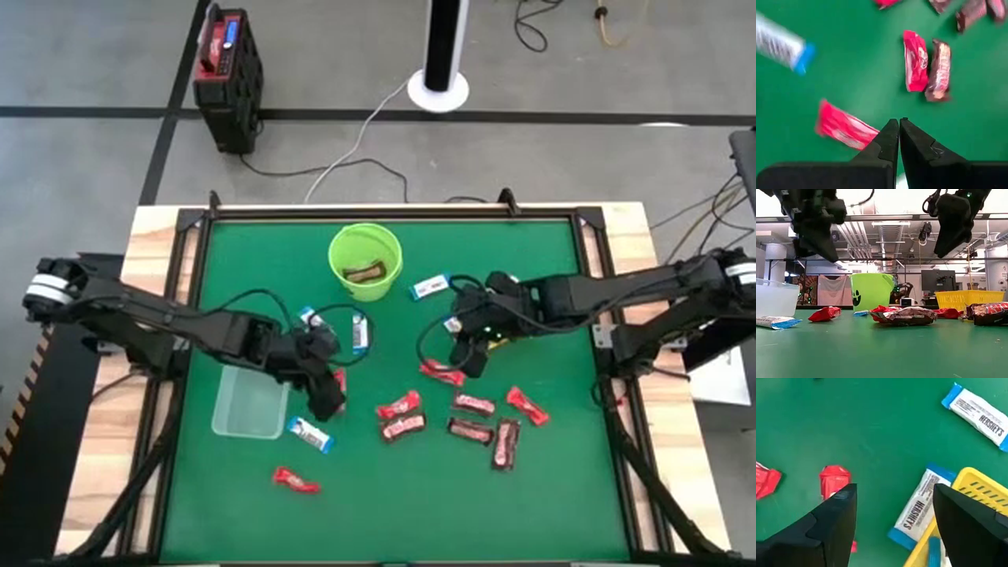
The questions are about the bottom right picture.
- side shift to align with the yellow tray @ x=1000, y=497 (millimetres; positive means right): 97
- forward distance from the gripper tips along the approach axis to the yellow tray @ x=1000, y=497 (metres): 0.079
